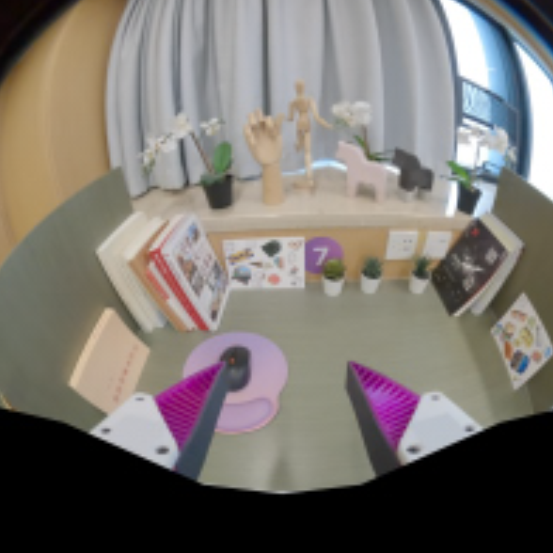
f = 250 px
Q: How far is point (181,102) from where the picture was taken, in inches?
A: 25.3 inches
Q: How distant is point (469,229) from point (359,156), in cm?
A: 38.1 centimetres
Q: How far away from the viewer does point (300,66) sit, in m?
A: 0.617 metres
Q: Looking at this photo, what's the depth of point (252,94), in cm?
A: 64.9 centimetres
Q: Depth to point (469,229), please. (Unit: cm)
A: 53.1 centimetres
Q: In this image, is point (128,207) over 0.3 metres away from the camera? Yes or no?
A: yes
